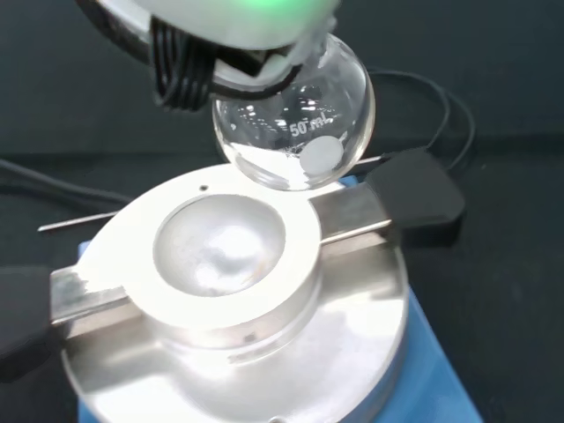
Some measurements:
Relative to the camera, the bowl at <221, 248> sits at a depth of 21.2 cm.
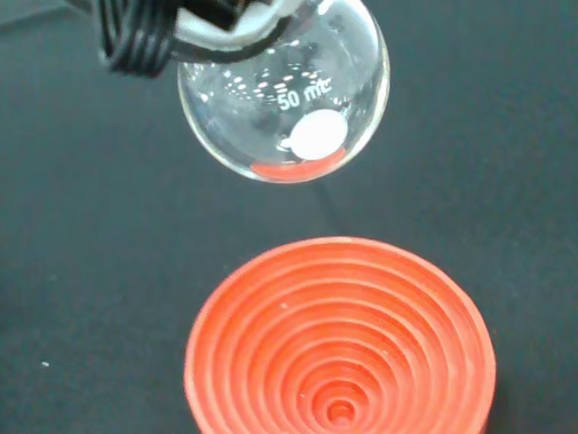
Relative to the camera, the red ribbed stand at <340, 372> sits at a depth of 25.3 cm.
